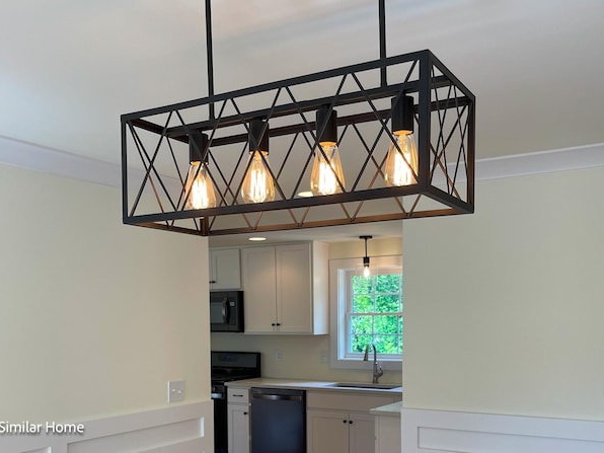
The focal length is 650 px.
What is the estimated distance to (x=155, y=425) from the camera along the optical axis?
334 centimetres

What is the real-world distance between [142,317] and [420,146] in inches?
101

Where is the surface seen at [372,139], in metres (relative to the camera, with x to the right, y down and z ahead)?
(0.31, -0.38, 2.81)

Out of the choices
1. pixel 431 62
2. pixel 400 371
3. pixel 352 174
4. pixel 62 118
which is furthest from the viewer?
pixel 400 371

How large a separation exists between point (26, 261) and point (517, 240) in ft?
7.46

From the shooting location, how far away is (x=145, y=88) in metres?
2.11

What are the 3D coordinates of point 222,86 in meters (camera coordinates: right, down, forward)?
(-0.26, -0.45, 2.10)

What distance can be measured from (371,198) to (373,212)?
3.73m

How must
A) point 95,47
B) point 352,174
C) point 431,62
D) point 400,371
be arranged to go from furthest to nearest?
point 400,371 > point 352,174 > point 95,47 > point 431,62

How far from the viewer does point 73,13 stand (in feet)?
5.03

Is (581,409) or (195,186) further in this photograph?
(581,409)

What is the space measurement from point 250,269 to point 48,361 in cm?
373

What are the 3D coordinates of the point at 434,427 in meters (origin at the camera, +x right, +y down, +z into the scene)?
(0.68, 1.03, 3.29)

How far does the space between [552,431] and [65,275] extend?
93.0 inches

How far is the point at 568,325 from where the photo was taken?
3008 millimetres

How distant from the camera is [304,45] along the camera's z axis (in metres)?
1.76

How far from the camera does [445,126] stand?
2.57m

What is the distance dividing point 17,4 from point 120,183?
1.81m

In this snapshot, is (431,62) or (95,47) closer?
(431,62)

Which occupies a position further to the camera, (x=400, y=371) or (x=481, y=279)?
(x=400, y=371)

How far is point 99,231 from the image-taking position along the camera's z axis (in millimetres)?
3151

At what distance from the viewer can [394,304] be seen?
20.3 ft

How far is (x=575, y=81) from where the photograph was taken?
2.03 m
